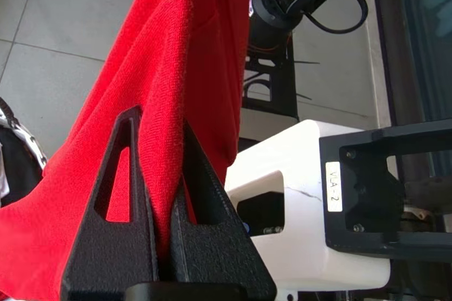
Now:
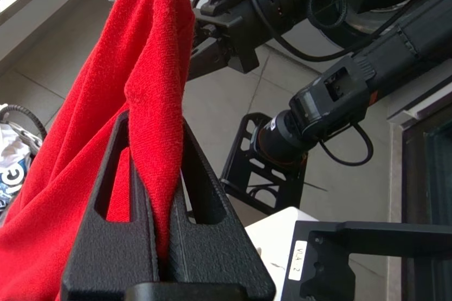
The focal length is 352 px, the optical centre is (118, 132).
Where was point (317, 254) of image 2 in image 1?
[355, 173]
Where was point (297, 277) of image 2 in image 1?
[339, 208]
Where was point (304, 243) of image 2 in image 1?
[336, 164]
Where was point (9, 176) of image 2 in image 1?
out of view
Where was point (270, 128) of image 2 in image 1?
[248, 14]
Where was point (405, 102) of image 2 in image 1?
out of view
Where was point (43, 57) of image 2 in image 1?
out of view
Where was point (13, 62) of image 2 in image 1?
out of view
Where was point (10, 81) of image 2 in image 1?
out of view
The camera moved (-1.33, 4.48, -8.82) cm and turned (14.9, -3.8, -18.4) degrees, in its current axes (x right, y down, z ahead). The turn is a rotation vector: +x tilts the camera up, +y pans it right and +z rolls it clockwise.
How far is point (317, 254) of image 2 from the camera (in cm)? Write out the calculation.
Same point in image 1: (355, 173)
Lens distortion: small
Without the rotation = (355, 173) rotated by (-14.9, 3.8, 18.4) degrees = (372, 365)
Parallax in y = 365 - 254 = 111 px
Pixels from centre = 365 - 132 = 233 px
Depth = (focal length * move down - pixels from centre * move ahead) / parallax = (352 * 4.48 - 233 * (-8.82)) / 111 = (1576.96 - (-2055.06)) / 111 = 3632.02 / 111 = 32.7 cm
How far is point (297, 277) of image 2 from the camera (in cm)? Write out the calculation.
Same point in image 1: (339, 208)
Lens distortion: small
Without the rotation = (339, 208) rotated by (-14.9, 3.8, 18.4) degrees = (346, 403)
Parallax in y = 403 - 277 = 126 px
Pixels from centre = 403 - 132 = 271 px
Depth = (focal length * move down - pixels from centre * move ahead) / parallax = (352 * 4.48 - 271 * (-8.82)) / 126 = (1576.96 - (-2390.22)) / 126 = 3967.18 / 126 = 31.5 cm
